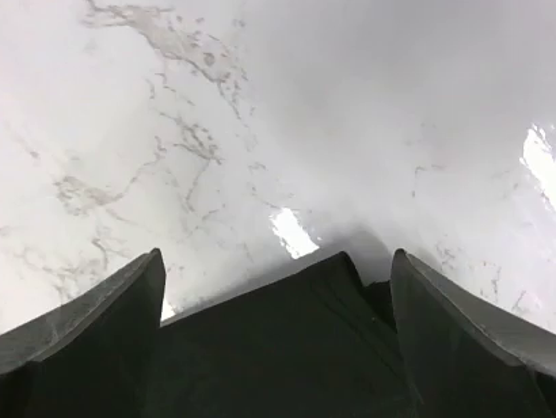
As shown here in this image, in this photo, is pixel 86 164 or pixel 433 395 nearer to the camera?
pixel 433 395

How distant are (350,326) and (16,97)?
17.0 centimetres

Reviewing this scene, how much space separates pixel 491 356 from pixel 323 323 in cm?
13.2

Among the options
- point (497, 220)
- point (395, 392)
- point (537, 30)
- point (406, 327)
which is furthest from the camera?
point (395, 392)

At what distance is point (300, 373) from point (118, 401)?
0.12 metres

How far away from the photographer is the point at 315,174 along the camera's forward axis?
0.640 feet

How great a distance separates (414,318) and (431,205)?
0.07 metres

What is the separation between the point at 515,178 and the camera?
173 millimetres

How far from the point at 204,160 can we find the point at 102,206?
5.5cm

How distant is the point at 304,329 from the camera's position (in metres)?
0.21

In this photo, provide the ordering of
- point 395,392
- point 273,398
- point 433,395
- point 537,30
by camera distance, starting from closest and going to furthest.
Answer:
point 433,395
point 537,30
point 395,392
point 273,398

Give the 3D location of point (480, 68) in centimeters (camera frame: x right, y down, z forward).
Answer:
(6.5, -4.5, 16.7)

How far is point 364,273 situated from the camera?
20.1cm

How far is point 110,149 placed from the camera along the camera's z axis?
8.66 inches

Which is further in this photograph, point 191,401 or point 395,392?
point 191,401

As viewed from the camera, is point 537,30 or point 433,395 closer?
point 433,395

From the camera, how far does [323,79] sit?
0.601ft

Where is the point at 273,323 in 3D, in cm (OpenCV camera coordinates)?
(-0.2, 4.6, 21.7)

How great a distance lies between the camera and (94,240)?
0.24 m

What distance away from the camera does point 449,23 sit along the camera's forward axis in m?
0.17

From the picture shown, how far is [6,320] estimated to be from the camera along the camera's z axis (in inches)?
10.70

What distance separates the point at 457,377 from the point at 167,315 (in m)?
0.17

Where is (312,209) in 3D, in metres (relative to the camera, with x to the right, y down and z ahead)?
(0.013, 0.000, 0.200)
